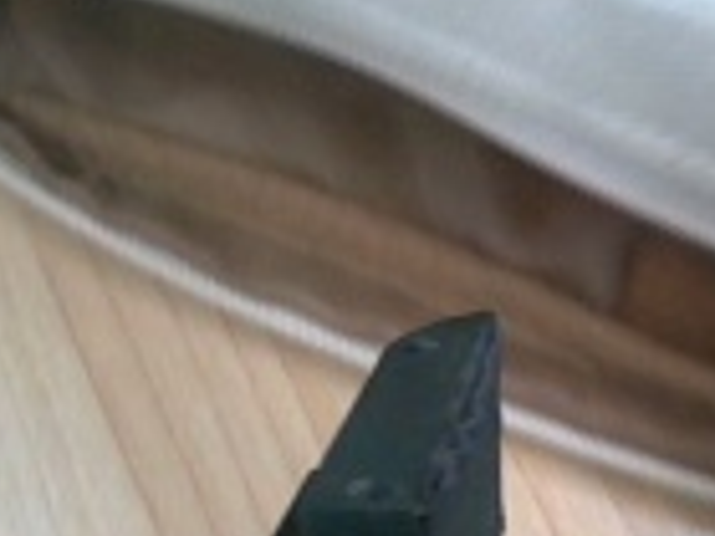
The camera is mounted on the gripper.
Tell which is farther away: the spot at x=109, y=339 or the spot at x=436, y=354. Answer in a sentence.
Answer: Comparing the spot at x=436, y=354 and the spot at x=109, y=339, the more distant object is the spot at x=109, y=339.
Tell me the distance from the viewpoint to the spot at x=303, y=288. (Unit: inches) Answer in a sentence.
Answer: The estimated depth of the spot at x=303, y=288 from the camera is 6 in.
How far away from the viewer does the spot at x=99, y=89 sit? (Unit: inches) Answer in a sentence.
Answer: Looking through the camera, the spot at x=99, y=89 is about 7 in away.
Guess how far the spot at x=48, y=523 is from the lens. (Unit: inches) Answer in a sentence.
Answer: In this image, the depth of the spot at x=48, y=523 is roughly 6 in.
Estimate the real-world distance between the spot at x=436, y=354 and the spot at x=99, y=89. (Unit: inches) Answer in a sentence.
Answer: Measured point to point, the spot at x=436, y=354 and the spot at x=99, y=89 are 4 in apart.
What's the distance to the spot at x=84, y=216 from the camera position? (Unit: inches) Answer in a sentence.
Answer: The z-distance from the camera to the spot at x=84, y=216 is 6 in.
